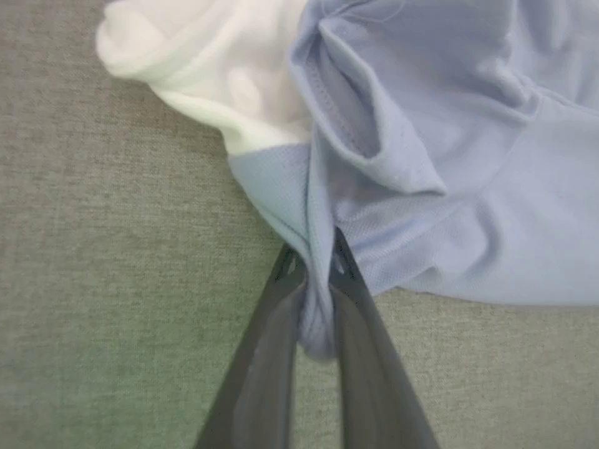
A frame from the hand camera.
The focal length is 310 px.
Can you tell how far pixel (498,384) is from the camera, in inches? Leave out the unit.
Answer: 5
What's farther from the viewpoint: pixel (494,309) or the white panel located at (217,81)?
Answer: pixel (494,309)
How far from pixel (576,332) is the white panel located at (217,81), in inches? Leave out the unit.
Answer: 8
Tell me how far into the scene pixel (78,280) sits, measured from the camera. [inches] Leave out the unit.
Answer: 4
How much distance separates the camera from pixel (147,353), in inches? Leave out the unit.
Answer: 4
